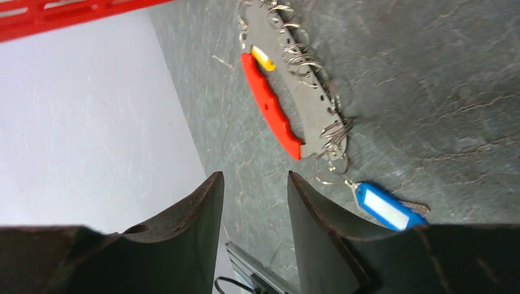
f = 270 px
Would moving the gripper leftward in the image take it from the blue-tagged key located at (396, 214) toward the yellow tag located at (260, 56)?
Yes
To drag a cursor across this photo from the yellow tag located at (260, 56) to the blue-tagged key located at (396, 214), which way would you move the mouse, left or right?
Right
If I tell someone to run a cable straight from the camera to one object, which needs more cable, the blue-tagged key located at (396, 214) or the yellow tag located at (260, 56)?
The yellow tag
